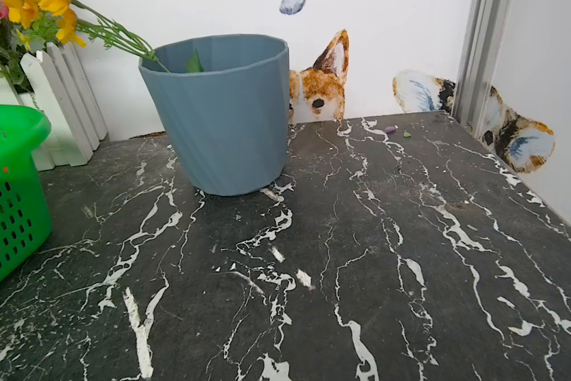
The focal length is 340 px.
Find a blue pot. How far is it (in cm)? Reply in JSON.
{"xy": [219, 122], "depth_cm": 28.8}
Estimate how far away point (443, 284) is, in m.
0.251
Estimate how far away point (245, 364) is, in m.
0.208
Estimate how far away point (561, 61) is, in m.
0.364
